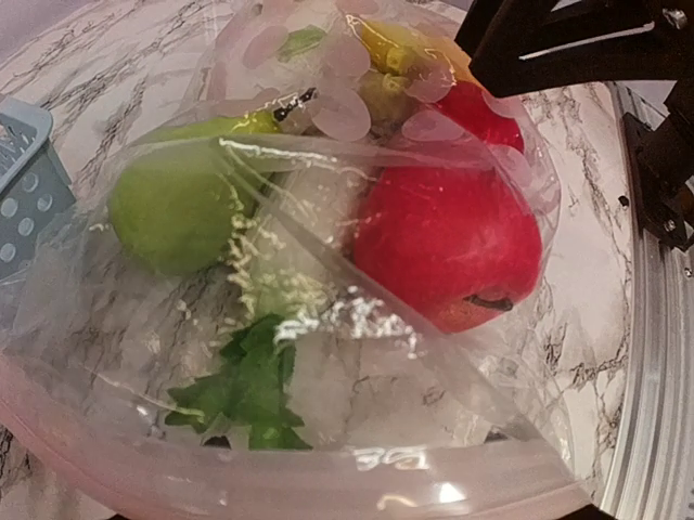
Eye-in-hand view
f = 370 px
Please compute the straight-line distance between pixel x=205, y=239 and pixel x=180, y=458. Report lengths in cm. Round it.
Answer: 10 cm
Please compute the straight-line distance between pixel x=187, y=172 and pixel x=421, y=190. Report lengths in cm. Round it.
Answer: 9 cm
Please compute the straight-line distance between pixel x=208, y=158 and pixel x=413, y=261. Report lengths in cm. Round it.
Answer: 8 cm
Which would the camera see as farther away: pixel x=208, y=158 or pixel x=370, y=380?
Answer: Pixel x=370, y=380
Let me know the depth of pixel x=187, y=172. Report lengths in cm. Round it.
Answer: 12 cm
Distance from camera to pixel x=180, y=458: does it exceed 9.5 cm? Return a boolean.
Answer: True
